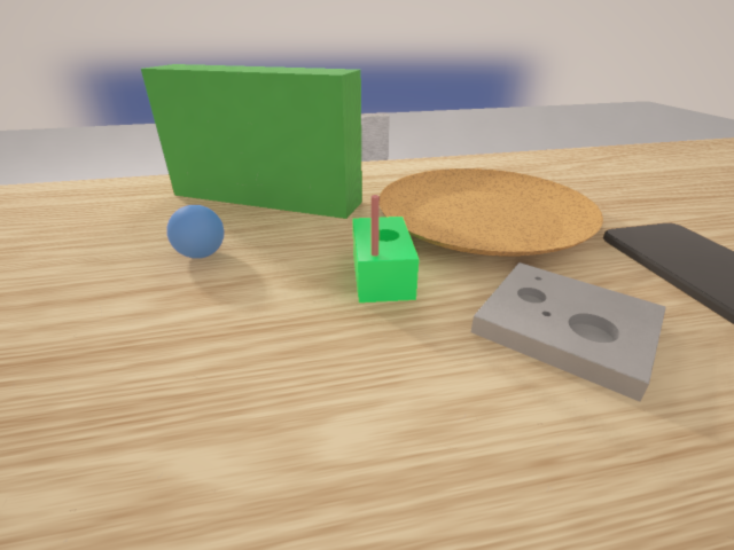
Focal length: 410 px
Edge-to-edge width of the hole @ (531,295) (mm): 18
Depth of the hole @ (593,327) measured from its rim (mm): 8
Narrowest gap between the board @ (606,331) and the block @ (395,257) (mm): 45
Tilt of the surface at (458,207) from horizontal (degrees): 0
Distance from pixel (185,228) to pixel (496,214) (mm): 280
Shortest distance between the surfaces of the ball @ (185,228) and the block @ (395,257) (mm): 104
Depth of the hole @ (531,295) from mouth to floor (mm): 6
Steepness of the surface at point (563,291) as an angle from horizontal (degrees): 0
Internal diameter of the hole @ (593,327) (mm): 27
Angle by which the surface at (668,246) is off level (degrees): 0
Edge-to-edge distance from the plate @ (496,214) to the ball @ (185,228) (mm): 136
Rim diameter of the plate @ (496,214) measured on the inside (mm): 198
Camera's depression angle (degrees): 32
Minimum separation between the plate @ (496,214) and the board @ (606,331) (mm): 7
